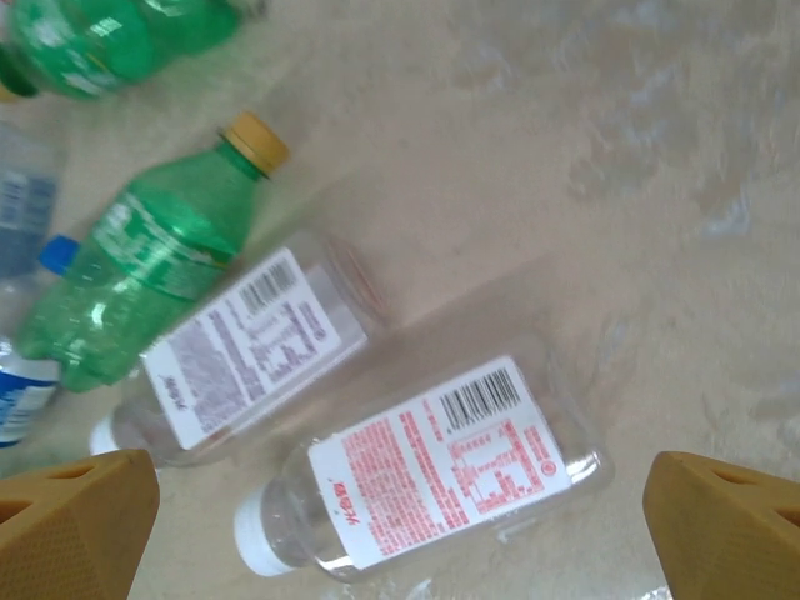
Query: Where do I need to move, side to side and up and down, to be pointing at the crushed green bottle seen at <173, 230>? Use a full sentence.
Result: To line the gripper up with the crushed green bottle seen at <173, 230>, it should move 4.0 inches left and 0.0 inches up.
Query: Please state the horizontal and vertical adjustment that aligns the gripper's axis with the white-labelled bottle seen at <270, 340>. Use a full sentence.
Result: In the gripper's frame, pointing the fingers straight at the white-labelled bottle seen at <270, 340> calls for a shift of 2.3 inches left and 1.7 inches down.
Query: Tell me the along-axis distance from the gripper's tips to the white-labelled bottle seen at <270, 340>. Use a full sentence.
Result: The fingertips would draw even with the white-labelled bottle seen at <270, 340> after a forward move of 4.6 inches.
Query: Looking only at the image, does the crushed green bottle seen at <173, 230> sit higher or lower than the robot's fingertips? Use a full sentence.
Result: In the image, the crushed green bottle seen at <173, 230> appears higher than the robot's fingertips.
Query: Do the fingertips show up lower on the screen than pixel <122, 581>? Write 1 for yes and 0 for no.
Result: 0.
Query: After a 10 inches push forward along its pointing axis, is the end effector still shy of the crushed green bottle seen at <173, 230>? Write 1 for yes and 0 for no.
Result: 0
